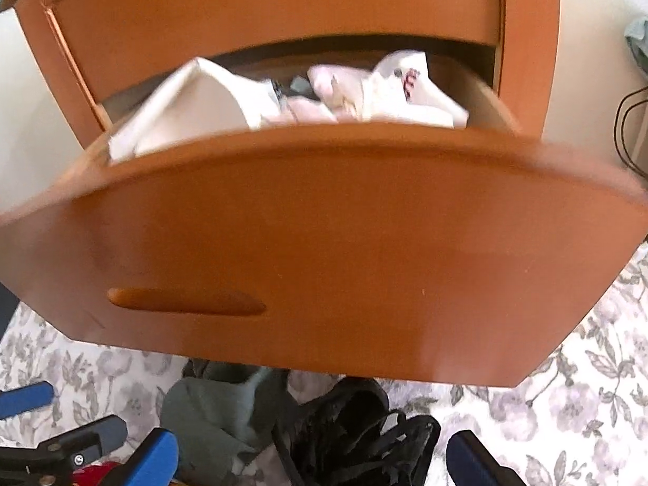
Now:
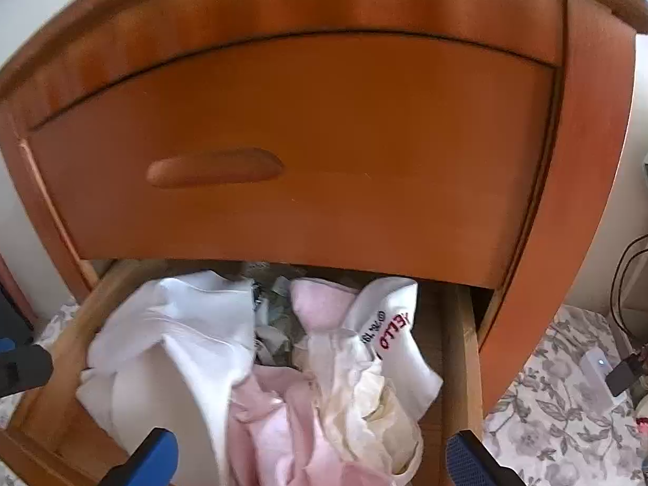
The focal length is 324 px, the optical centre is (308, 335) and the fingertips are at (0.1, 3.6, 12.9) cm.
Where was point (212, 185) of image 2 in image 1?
out of view
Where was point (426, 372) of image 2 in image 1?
[451, 105]
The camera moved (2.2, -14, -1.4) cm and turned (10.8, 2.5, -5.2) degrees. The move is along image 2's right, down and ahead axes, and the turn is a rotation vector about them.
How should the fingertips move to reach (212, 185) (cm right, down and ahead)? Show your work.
Match in image 1: out of view, so can't triangulate
Depth ≈ 18.1 cm
Right of the camera ≈ -6.0 cm
Down from the camera ≈ -9.4 cm
From the fingertips = (right, down, depth) − fingertips = (-6.0, -9.4, 18.1) − (0.1, 3.6, 12.9) = (-6.1, -13.0, 5.2) cm
If I closed now, would that point be between the fingertips? no
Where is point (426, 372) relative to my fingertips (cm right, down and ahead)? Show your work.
Match in image 1: (451, 105)
Lens distortion: too large to triangulate
Depth ≈ 21.2 cm
Right of the camera ≈ 8.2 cm
Down from the camera ≈ 2.5 cm
From the fingertips = (right, down, depth) − fingertips = (8.2, 2.5, 21.2) − (0.1, 3.6, 12.9) = (8.1, -1.1, 8.3) cm
If I closed now, would that point be between the fingertips? no
